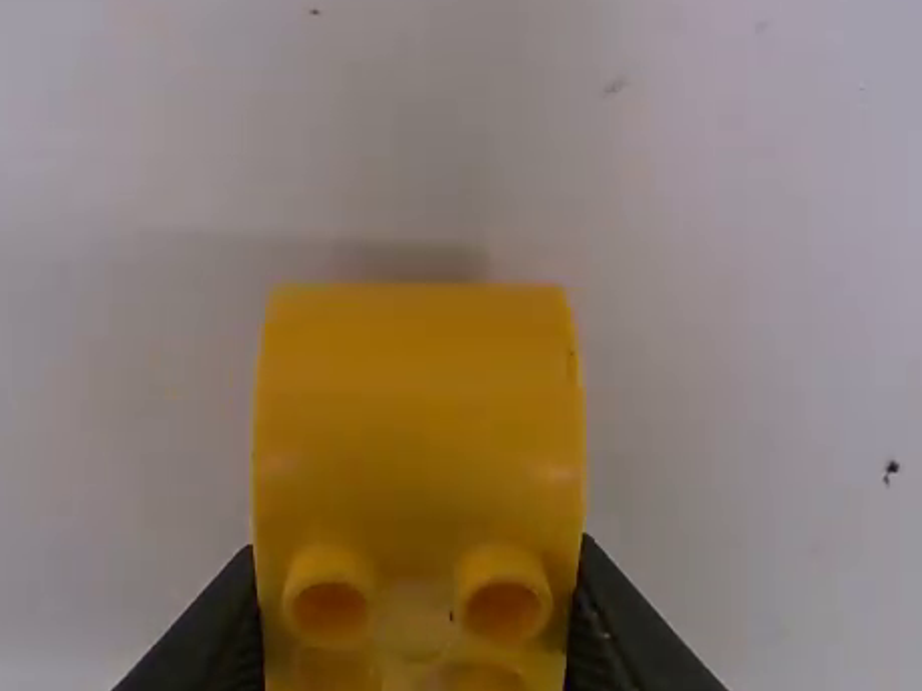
If I want the fingers aimed exactly at the yellow block at (420, 394), how do I shift them without going forward, in cm?
0.0 cm right; 3.2 cm up

Find the depth of the yellow block at (420, 394). Answer in cm.
About 7.4 cm

